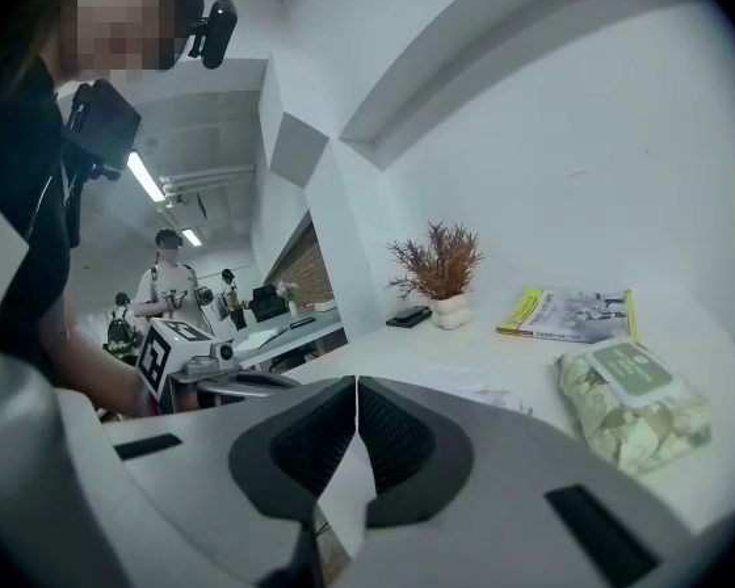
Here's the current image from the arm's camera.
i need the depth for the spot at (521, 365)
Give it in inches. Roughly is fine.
10 inches
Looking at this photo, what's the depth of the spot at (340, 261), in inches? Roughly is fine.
34 inches
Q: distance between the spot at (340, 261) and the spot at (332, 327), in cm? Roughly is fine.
40 centimeters
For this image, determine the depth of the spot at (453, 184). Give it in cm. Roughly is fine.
52 centimeters
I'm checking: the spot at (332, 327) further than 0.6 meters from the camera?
Yep
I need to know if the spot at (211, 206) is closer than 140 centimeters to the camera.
Nope
